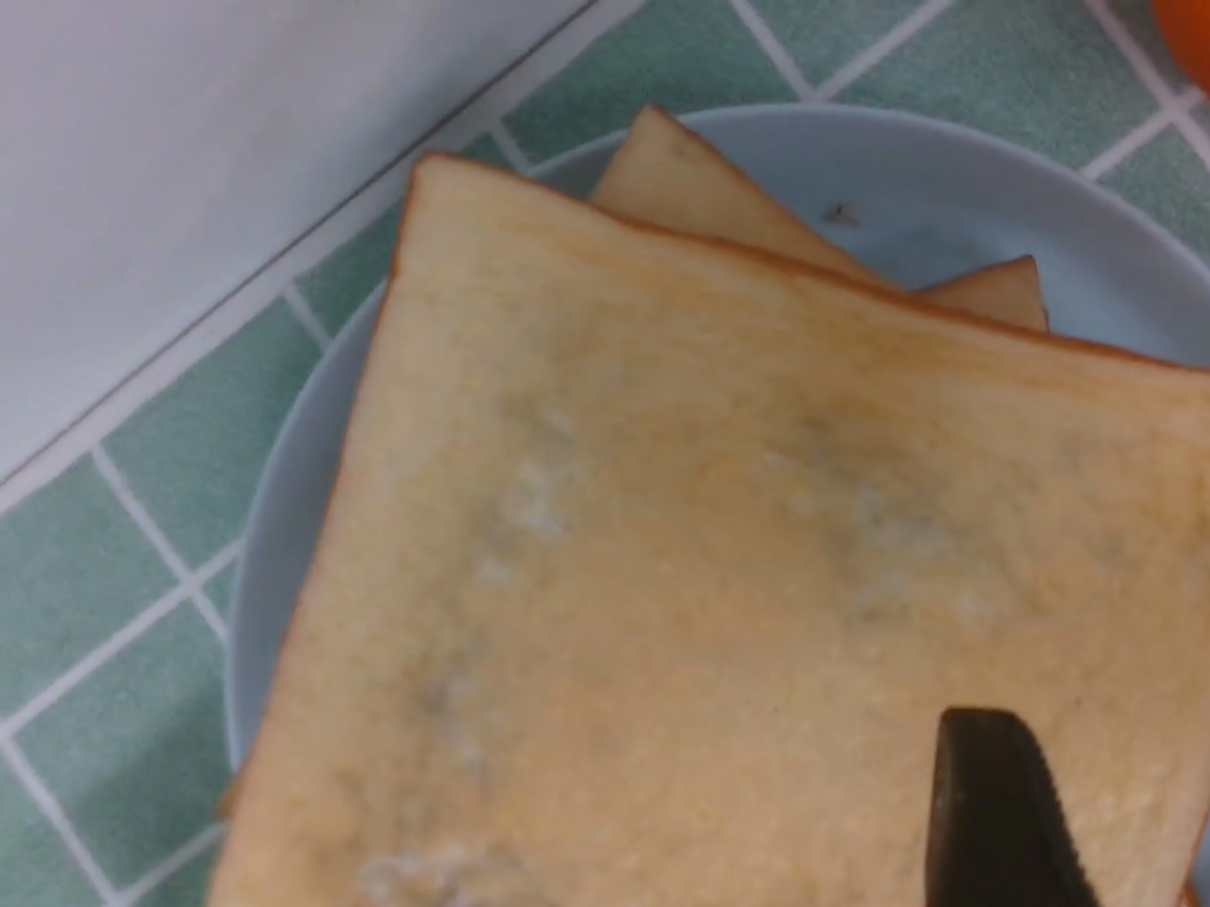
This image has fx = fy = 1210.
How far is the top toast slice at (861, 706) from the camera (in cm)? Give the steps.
Actual size ≈ 12.6 cm
Edges: (316, 559), (1209, 800)
Apparent size = √((1209 - 316)² + (800 - 559)²) = 925 px
Distance from the camera = focal length × actual size / apparent size = 1210 × 12.6 / 925 = 16.5 cm
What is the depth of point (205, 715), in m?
0.231
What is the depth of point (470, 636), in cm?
16.7
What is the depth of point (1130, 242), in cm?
20.5
